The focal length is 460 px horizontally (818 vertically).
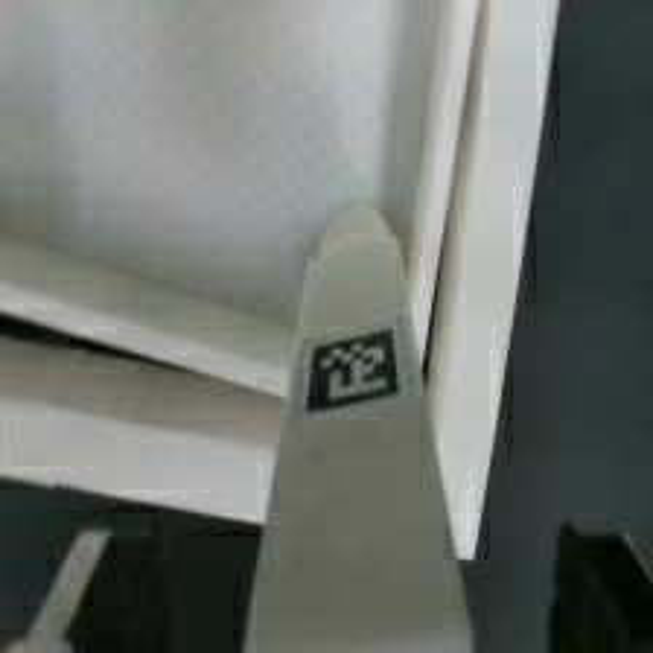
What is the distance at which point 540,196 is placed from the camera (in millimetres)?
189

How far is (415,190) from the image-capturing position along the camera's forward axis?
0.609 feet

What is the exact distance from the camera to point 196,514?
228 millimetres

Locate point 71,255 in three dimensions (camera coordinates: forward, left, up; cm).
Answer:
(19.6, 11.0, 1.6)

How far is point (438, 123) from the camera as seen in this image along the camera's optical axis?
0.526 ft

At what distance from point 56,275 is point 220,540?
0.333ft

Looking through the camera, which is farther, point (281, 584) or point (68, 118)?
point (68, 118)

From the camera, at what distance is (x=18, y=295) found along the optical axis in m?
0.174

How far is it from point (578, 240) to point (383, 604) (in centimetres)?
16.5

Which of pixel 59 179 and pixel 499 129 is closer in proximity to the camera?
pixel 499 129

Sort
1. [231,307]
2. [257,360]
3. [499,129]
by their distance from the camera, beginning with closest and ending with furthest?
[499,129] < [257,360] < [231,307]

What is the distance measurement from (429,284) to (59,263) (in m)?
0.149

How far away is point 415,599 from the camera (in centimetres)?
6.4

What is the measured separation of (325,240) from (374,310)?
6.7 centimetres

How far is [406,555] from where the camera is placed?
6.9 centimetres

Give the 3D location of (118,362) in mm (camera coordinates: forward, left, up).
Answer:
(203, 94, -10)

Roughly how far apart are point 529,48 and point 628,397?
114 mm

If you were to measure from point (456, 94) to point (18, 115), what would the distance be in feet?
0.556

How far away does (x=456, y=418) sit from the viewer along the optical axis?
0.580 ft

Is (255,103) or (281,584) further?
(255,103)

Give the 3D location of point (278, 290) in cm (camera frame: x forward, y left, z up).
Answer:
(19.6, 2.3, 0.8)

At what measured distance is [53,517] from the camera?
23.1 centimetres

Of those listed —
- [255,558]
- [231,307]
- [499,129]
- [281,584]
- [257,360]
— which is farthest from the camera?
[255,558]
